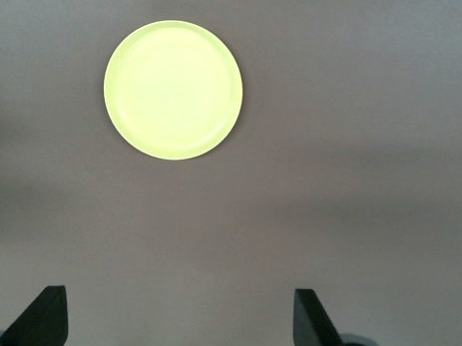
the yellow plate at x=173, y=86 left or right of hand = left
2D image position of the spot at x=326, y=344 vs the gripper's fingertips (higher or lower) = lower
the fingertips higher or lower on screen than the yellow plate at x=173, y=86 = lower
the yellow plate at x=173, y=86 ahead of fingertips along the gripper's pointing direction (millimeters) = 374
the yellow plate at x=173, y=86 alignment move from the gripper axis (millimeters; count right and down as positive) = [-36, -114]
